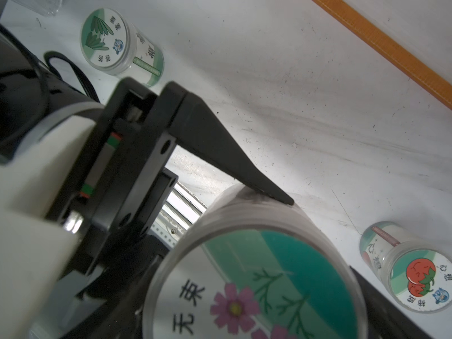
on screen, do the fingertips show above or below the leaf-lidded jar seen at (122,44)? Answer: The fingertips appear below the leaf-lidded jar seen at (122,44) in the image.
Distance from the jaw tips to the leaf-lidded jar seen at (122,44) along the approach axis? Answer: 25.3 centimeters or so.
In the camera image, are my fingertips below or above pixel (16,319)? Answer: In the camera image, the fingertips are above pixel (16,319).
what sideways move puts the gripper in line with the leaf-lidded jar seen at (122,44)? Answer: It comes to 18.4 centimeters to the left.
